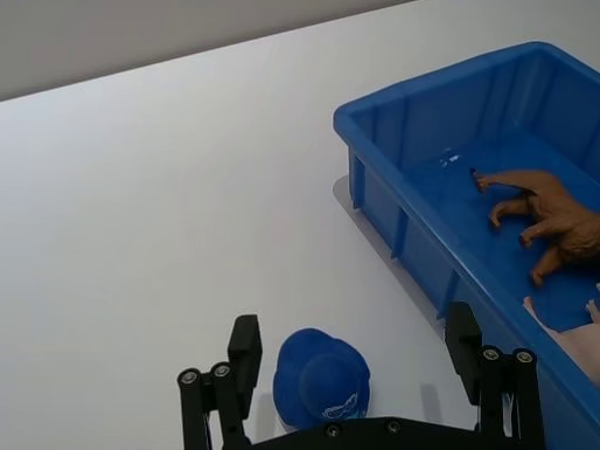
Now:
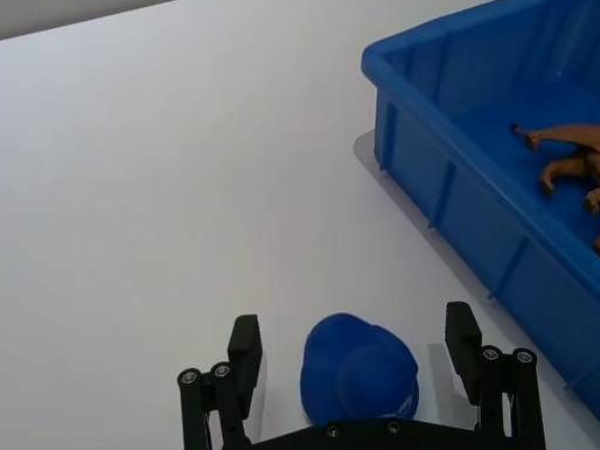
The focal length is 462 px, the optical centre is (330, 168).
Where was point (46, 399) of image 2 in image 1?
[70, 395]
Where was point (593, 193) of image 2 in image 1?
[527, 230]
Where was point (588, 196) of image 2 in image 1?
[523, 233]
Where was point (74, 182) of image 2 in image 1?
[95, 217]
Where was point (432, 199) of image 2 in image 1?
[392, 235]
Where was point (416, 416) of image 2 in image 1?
[370, 415]
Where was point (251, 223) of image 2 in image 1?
[242, 254]
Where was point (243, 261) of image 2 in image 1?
[234, 285]
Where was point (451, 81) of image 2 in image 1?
[413, 133]
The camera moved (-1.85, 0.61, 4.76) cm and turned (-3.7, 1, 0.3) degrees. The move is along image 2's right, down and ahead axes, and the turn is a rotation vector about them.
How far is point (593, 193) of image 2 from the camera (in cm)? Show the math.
Match in image 1: (527, 230)
Lens distortion: small
With the camera's turn undone = (527, 230) rotated by (3.7, -1, -0.3) degrees = (517, 199)
Disparity in x = 517 − 593 = -76 px
Pixels from centre = 517 − 330 = 187 px
Depth = (focal length × move right − pixels from centre × move ahead) ÷ disparity = (462 × (-1.85) − 187 × 4.76) ÷ (-76) = (-854.7 − 890.12) ÷ (-76) = -1744.82 ÷ (-76) = 23.0 cm
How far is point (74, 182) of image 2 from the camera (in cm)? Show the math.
Match in image 1: (95, 217)
Lens distortion: small
With the camera's turn undone = (95, 217) rotated by (3.7, -1, -0.3) degrees = (86, 189)
Disparity in x = 86 − 74 = 12 px
Pixels from centre = 86 − 330 = -244 px
Depth = (focal length × move right − pixels from centre × move ahead) ÷ disparity = (462 × (-1.85) − (-244) × 4.76) ÷ 12 = (-854.7 − (-1161.44)) ÷ 12 = 306.74 ÷ 12 = 25.6 cm
